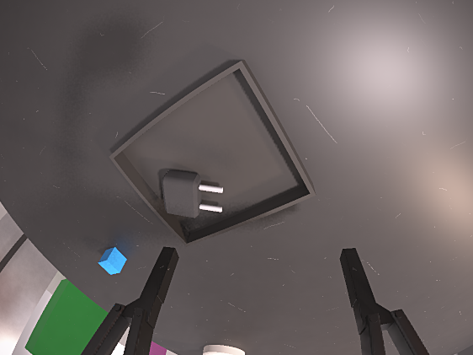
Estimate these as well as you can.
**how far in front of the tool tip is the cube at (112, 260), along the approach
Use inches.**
approx. 1.7in

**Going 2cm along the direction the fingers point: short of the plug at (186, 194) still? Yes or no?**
yes

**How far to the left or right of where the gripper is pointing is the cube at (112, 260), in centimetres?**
left 18.0cm

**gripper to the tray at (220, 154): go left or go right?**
left

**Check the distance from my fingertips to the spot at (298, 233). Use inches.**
approx. 3.1in

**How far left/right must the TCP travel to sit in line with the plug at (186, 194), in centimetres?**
left 5.5cm

